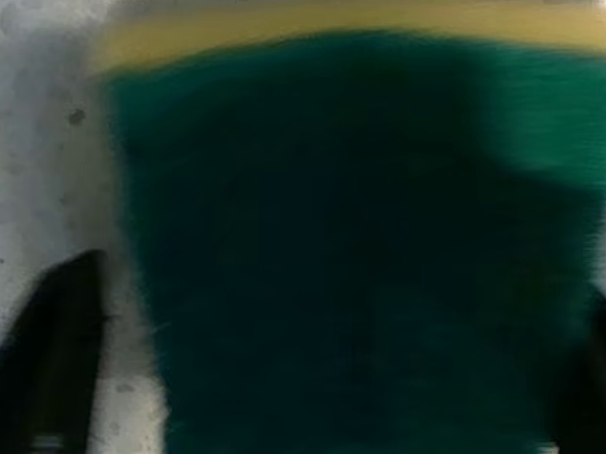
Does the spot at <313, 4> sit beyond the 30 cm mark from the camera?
no
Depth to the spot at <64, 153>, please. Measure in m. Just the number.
0.113
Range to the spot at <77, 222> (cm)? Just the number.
11.8
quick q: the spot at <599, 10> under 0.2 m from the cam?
yes
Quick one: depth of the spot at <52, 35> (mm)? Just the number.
106
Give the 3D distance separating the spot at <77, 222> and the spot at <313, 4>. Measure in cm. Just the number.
4.2
